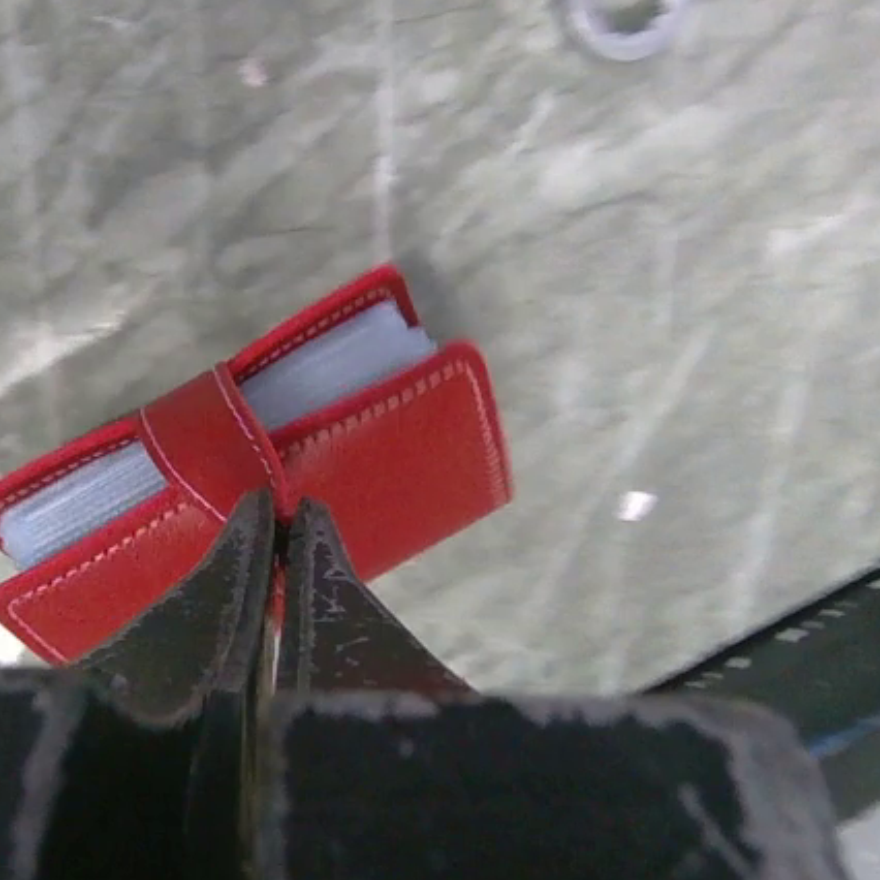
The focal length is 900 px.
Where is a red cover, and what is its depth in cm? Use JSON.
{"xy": [393, 455], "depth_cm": 17.8}
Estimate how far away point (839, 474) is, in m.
0.276
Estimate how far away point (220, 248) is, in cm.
19.6
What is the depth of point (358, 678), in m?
0.077
